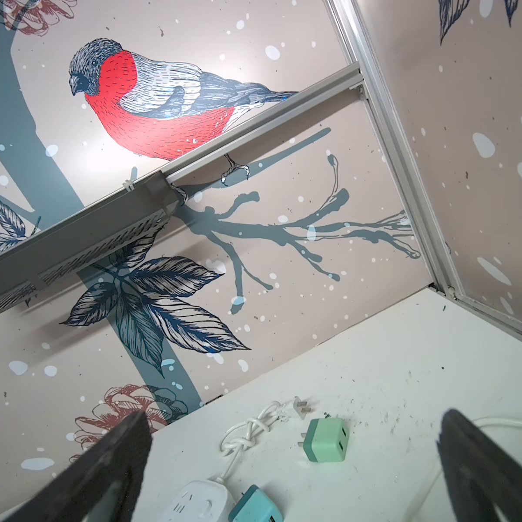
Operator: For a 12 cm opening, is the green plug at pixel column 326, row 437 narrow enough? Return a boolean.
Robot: True
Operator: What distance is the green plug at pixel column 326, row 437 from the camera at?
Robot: Approximately 34.9 cm
